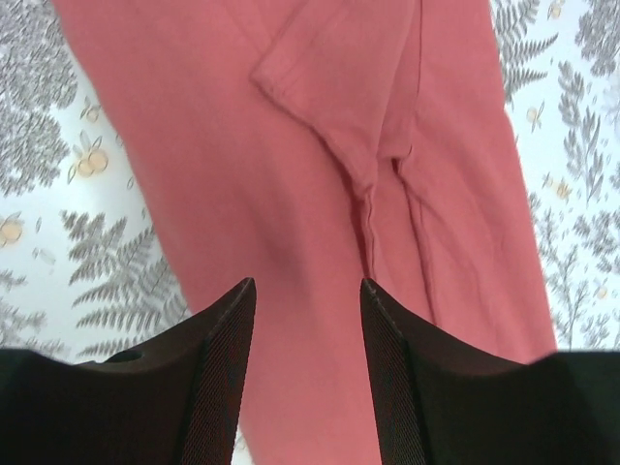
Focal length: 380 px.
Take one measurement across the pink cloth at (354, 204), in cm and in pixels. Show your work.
Real size ≈ 24.3 cm
Opposite edges: (162, 243), (520, 172)
Size in the image = √((520 − 162)² + (243 − 172)²) = 365 px
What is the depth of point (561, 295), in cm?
29.9
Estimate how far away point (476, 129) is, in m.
0.256
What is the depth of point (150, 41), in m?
0.198
